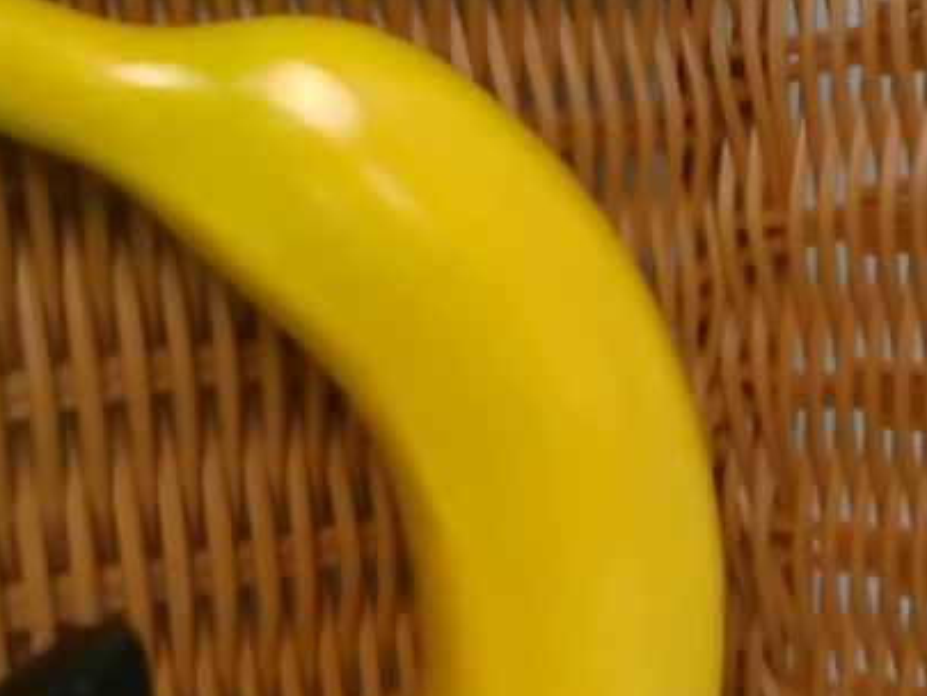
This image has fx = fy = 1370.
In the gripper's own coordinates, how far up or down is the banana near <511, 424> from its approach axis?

0.6 centimeters up

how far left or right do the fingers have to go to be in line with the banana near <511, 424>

2.1 centimeters to the left

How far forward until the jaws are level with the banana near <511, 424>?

approximately 3.1 centimeters

